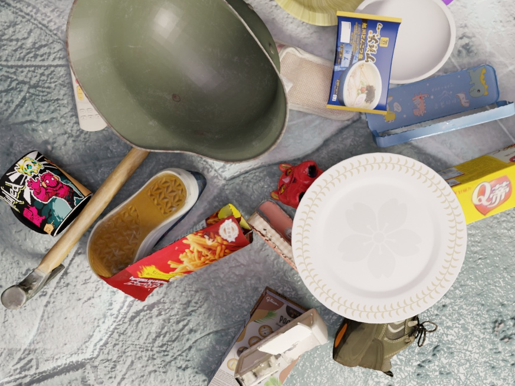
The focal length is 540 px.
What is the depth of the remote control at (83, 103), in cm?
78.2
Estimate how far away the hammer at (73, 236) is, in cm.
77.8
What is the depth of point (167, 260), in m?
0.756
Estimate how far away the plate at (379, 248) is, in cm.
75.7
